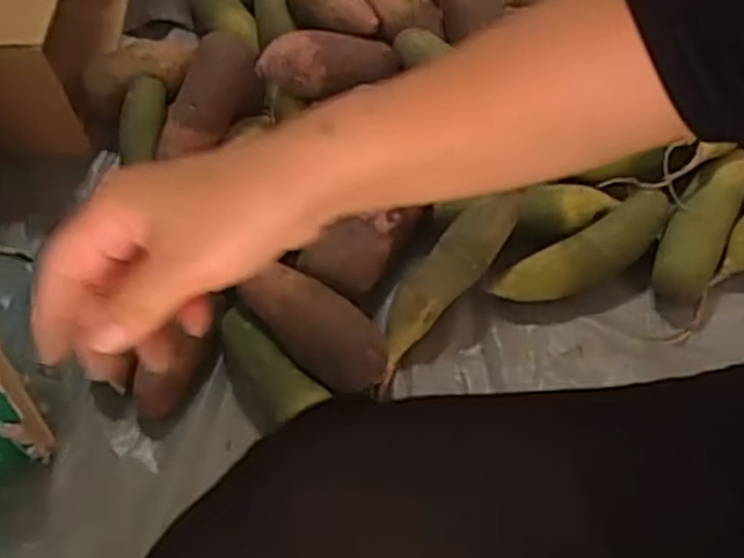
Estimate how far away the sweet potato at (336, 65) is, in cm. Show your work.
Opposite edges: (266, 85), (390, 45)
Real size ≈ 15.1 cm
Size in pixels = sqrt((390 - 266)^2 + (85 - 45)^2) = 130 px
Focal length ≈ 810 px
Depth = focal length * real size / size in pixels = 810 * 15.1 / 130 = 94.1 cm
